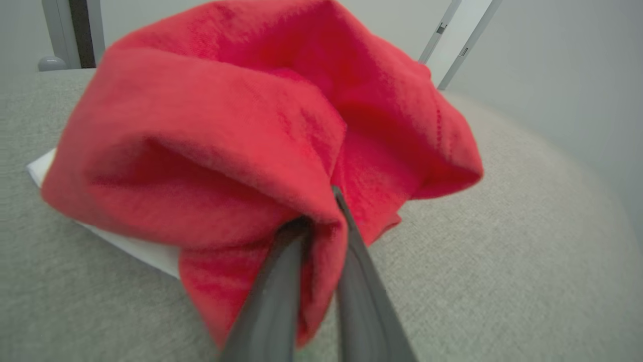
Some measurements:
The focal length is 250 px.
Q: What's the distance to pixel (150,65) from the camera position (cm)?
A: The camera is 7.7 centimetres from pixel (150,65).
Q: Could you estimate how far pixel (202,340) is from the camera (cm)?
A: Its depth is about 8.7 centimetres.
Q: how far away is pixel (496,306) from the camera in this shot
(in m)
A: 0.135 metres from the camera.
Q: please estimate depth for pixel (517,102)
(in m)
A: Depth: 0.836 metres.
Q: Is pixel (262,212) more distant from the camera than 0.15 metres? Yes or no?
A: no
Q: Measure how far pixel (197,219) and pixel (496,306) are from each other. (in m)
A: Just about 0.162 metres.
